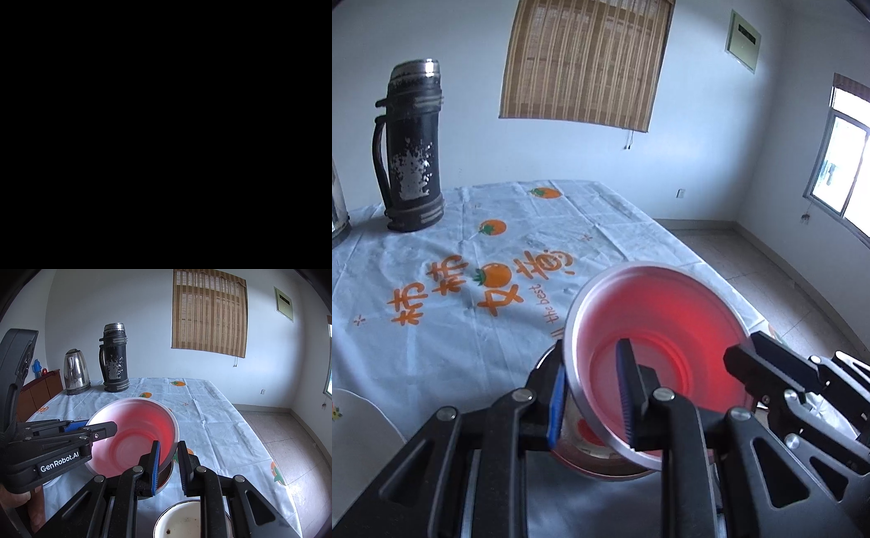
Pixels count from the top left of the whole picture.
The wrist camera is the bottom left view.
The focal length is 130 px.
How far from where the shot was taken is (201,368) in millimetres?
1764

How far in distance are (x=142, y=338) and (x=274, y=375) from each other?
7.760ft

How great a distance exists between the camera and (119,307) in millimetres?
1266

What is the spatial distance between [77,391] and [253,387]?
242.4 centimetres

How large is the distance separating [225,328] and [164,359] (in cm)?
104.8

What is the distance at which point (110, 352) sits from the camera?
18.89 inches

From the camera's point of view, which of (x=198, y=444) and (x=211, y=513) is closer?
(x=211, y=513)

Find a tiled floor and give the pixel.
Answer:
(290, 444)

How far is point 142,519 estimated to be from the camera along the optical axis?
0.485 feet

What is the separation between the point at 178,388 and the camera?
0.62 m

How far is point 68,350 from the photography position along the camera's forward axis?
1.55 metres

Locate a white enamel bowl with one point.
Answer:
(183, 522)

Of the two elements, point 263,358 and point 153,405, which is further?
point 263,358

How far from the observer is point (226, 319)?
1.35 m

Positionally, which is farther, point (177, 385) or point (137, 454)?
point (177, 385)

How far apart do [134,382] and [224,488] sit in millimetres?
707

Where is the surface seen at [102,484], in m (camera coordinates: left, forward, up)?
(0.039, 0.060, -0.044)

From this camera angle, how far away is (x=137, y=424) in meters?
0.18

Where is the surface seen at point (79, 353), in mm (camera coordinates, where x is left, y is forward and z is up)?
(470, 512, 311)
